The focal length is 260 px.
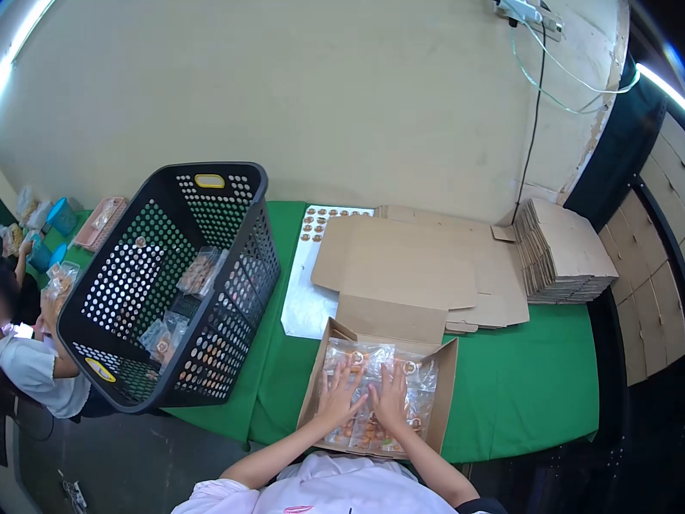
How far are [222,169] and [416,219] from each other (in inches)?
24.96

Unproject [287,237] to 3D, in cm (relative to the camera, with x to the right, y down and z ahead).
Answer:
(-18.4, -6.4, 86.9)

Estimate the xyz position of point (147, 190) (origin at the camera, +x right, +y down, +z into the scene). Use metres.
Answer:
(-0.555, -0.195, 0.584)

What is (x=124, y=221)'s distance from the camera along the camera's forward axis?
0.528m

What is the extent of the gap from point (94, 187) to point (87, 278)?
1164mm

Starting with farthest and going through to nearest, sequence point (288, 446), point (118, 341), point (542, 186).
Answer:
point (542, 186)
point (118, 341)
point (288, 446)

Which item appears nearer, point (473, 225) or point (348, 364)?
point (348, 364)

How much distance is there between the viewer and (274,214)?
0.936 metres

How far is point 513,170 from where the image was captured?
0.687m

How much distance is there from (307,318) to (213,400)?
1.139 ft

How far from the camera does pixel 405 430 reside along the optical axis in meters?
0.438

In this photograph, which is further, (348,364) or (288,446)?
(348,364)

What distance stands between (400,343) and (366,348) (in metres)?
0.095

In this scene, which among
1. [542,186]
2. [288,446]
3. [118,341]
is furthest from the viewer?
[542,186]

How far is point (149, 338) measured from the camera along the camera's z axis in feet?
1.999

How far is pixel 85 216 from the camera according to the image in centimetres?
106.1

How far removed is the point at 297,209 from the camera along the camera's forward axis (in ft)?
3.112

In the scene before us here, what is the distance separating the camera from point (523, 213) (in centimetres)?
78.8

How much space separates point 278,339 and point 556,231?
5.920 feet

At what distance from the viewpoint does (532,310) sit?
0.701m

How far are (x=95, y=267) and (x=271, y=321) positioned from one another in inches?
20.61

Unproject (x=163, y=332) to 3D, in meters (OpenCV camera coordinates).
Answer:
(-0.546, 0.234, 0.648)
